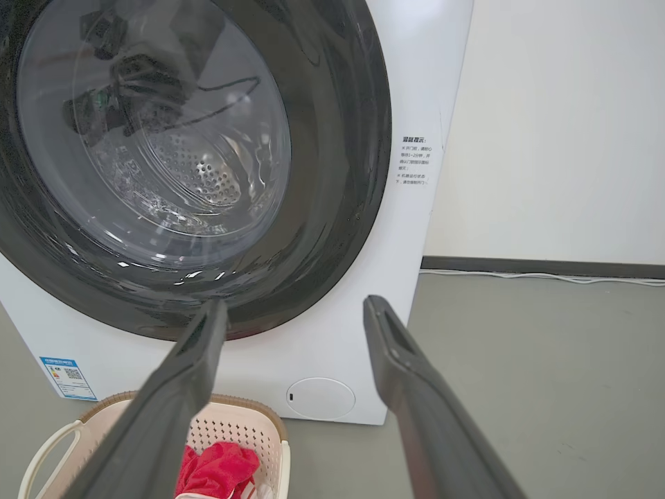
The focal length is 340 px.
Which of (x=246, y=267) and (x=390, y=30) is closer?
(x=390, y=30)

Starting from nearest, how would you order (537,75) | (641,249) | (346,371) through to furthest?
(346,371)
(537,75)
(641,249)

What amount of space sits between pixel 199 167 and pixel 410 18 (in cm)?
26.0

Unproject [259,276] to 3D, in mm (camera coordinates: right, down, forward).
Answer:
(-86, 32, 400)

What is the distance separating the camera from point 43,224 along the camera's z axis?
37.3 centimetres

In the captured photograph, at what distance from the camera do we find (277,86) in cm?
30.2

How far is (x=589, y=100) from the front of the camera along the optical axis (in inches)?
27.15

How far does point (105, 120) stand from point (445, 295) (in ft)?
2.556

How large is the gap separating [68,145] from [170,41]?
0.179 m

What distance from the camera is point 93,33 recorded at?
11.55 inches

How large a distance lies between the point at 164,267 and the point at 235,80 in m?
0.241

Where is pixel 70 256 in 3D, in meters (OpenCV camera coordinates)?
(-0.328, 0.010, 0.392)

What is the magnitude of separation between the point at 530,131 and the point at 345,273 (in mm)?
565

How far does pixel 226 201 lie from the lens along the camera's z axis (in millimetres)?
408

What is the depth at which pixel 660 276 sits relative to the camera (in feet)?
3.037

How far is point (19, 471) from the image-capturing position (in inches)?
18.81

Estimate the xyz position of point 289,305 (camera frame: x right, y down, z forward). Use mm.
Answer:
(-51, 69, 414)

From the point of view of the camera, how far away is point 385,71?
287 mm

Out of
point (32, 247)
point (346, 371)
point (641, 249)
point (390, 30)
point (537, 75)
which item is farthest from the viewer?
point (641, 249)

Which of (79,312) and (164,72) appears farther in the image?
(79,312)

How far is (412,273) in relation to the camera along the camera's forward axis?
1.371ft

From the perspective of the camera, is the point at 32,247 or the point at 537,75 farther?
the point at 537,75

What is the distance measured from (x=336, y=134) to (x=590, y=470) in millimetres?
625
